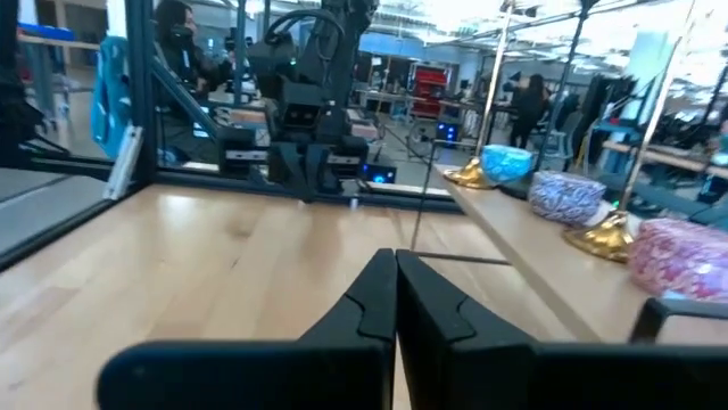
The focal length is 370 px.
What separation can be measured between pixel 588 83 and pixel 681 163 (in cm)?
184.9

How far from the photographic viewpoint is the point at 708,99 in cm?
325.5

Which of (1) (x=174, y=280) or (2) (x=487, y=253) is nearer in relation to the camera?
(1) (x=174, y=280)

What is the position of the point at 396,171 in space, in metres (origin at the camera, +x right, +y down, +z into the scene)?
(0.258, -0.243, 2.812)

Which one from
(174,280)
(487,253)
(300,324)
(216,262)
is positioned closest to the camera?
(300,324)

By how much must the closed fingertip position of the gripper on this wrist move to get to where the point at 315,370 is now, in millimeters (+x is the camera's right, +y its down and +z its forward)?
(-15, -3, -75)

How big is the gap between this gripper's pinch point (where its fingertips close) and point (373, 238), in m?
0.51

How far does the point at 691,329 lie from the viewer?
14.5 cm

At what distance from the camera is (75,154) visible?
0.74 m

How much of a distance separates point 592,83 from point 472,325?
5.25 meters

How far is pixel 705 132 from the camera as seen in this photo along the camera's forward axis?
312.4 cm

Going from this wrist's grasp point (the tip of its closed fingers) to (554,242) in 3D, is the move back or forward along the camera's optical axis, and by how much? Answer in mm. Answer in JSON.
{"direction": "forward", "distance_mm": 182}

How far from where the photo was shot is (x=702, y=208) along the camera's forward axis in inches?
113.06

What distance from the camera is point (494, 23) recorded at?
4263mm

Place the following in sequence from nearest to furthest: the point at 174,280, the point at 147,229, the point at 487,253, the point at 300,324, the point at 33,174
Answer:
1. the point at 300,324
2. the point at 174,280
3. the point at 147,229
4. the point at 487,253
5. the point at 33,174

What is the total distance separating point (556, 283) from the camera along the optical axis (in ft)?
0.74

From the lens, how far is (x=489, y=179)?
0.46m

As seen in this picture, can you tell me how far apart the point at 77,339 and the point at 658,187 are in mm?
4173

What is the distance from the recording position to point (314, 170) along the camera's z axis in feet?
1.48

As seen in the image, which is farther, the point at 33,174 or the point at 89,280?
the point at 33,174

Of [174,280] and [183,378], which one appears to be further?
[174,280]

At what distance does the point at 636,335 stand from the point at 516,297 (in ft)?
1.20

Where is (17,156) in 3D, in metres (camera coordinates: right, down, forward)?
(-0.650, -0.088, 0.692)

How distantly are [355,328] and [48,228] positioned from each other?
23.73 inches

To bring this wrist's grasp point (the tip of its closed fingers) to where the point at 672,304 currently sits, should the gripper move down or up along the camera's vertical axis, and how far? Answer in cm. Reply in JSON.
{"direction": "down", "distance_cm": 2.1}

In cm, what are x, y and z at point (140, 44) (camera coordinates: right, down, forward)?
(-38.7, -27.6, 63.9)

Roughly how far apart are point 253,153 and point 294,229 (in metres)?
0.18
